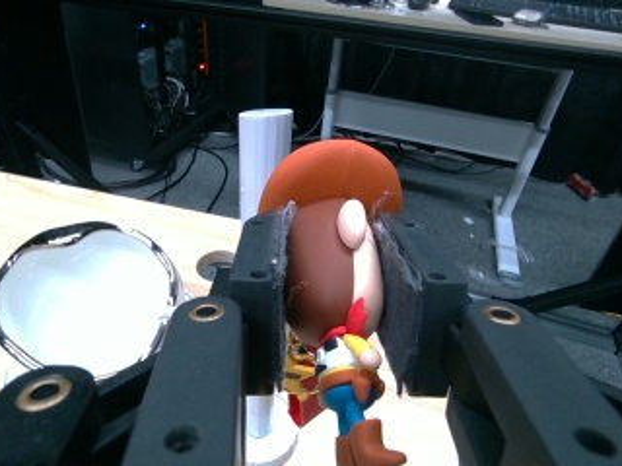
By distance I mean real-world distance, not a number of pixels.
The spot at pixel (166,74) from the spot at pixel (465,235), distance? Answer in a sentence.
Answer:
A string stretched from the spot at pixel (166,74) to the spot at pixel (465,235) would measure 5 feet.
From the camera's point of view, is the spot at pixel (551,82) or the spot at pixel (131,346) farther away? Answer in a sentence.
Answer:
Depth comparison of the spot at pixel (131,346) and the spot at pixel (551,82): the farther is the spot at pixel (551,82).
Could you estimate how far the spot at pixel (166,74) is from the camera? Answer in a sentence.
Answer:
The range from the camera to the spot at pixel (166,74) is 6 feet.
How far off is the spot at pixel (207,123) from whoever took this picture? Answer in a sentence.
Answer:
The distance from the camera to the spot at pixel (207,123) is 7 feet.
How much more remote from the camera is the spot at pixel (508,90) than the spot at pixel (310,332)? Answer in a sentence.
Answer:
Taking the spot at pixel (310,332) as the reference, the spot at pixel (508,90) is farther away by 5 feet.
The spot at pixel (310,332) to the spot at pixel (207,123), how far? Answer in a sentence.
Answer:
Measured in 3D, the distance from the spot at pixel (310,332) to the spot at pixel (207,123) is 7 feet.
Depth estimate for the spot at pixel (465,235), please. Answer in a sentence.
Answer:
In this image, the depth of the spot at pixel (465,235) is roughly 5 feet.
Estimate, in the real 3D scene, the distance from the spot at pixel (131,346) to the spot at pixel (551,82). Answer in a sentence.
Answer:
Taking depth into account, the spot at pixel (131,346) and the spot at pixel (551,82) are 6 feet apart.
